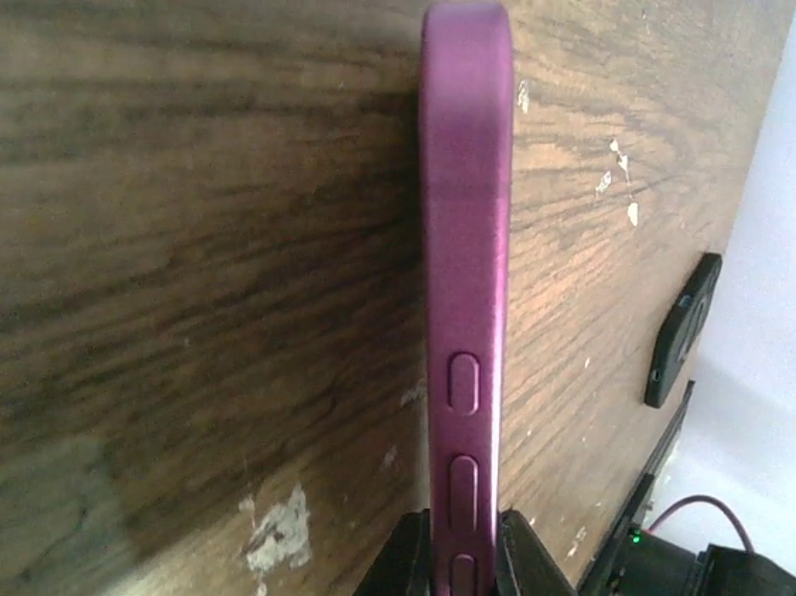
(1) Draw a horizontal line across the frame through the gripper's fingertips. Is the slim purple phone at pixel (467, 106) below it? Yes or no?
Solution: No
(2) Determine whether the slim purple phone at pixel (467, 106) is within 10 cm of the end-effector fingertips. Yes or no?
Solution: Yes
